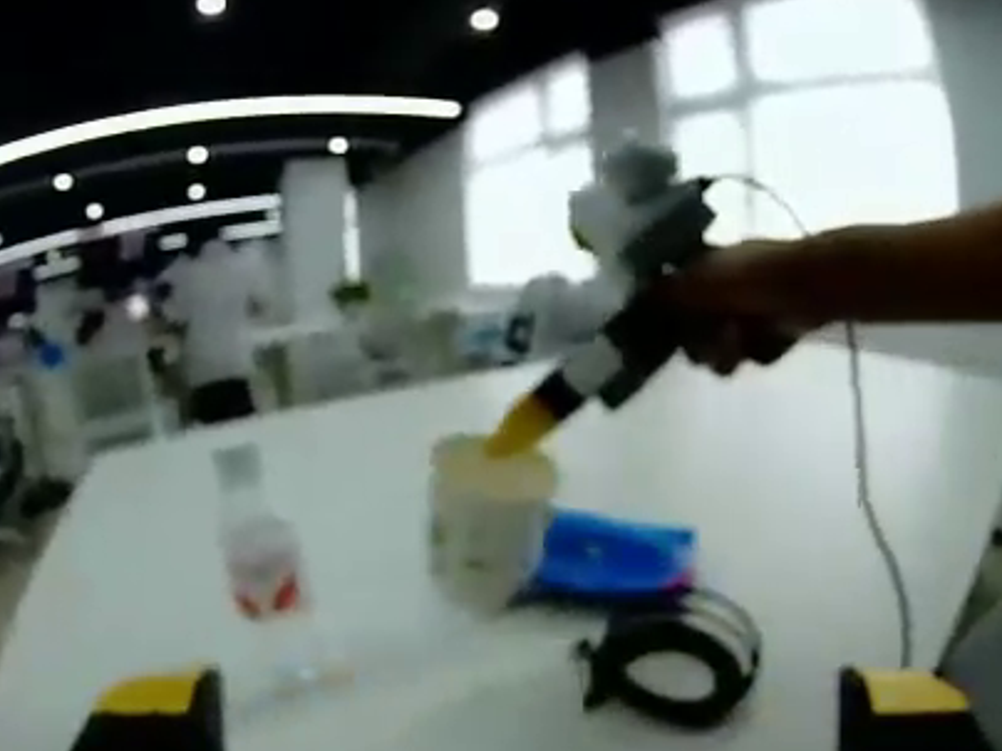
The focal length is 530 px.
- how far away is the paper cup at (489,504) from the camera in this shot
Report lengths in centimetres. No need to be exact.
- 26 centimetres
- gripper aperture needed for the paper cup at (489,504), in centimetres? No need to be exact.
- 6 centimetres
